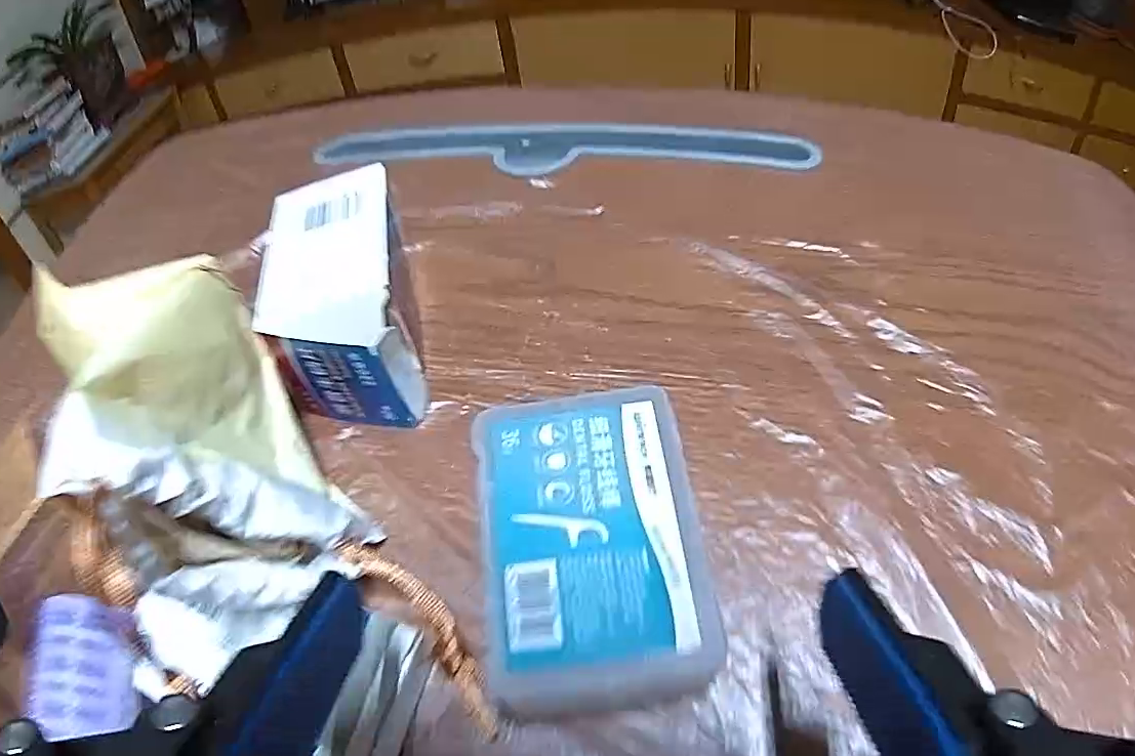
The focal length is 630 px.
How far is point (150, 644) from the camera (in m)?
0.13
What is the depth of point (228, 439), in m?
0.15
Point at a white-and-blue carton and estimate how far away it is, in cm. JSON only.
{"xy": [351, 282], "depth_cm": 18.1}
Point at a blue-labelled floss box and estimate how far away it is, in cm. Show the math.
Location: (597, 548)
Opposite edges: (482, 569), (702, 539)
Apparent span = sqrt((702 - 482)**2 + (569 - 539)**2) = 222 px
Real span ~ 5.2 cm
Distance = focal length * real span / apparent span = 630 * 5.2 / 222 = 14.8 cm
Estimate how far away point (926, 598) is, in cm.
15.5
